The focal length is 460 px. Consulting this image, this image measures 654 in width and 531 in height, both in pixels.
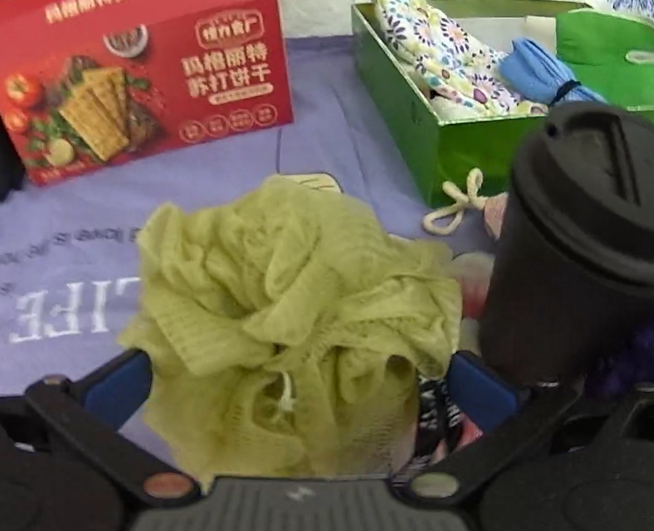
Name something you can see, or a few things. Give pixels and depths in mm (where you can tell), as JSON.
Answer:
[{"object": "floral cloth", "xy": [442, 44], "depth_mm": 340}, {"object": "green mitt", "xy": [619, 50], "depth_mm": 335}, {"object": "blue cloth", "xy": [537, 72], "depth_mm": 318}, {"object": "black lidded cup", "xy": [589, 233], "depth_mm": 123}, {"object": "olive-green mesh bath pouf", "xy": [296, 319]}, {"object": "green box", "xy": [491, 142], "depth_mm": 253}]

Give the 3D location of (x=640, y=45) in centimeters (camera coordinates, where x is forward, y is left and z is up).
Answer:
(31.8, -30.3, 20.3)

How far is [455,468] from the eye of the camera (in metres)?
0.07

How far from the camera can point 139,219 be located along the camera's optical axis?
0.29 metres

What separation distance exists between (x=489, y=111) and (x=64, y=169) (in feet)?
1.11

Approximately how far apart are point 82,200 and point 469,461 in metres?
0.32

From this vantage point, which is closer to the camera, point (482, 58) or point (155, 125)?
point (155, 125)

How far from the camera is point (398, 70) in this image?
281mm

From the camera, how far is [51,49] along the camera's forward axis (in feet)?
0.83

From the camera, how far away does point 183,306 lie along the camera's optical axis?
13.7cm

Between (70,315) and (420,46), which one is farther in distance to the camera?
(420,46)

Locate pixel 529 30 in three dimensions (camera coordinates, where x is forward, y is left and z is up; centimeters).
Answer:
(40.4, -22.0, 24.7)

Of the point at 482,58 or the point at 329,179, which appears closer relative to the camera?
the point at 329,179

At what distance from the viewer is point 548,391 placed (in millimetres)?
92

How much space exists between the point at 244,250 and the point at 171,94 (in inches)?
8.81

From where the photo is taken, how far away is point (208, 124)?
33.1 cm

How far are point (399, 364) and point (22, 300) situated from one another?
24.1 centimetres

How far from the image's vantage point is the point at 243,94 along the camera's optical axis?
0.32 meters
